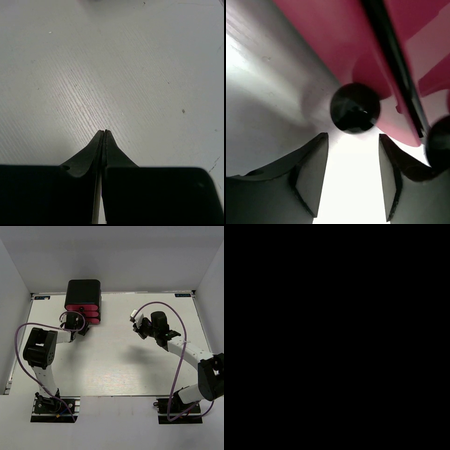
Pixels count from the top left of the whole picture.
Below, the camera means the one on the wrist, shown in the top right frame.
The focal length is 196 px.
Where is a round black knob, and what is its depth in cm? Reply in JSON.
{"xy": [354, 107], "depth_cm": 9.6}
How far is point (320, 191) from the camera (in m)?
0.12
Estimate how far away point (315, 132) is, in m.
0.15
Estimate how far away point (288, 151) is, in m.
0.14
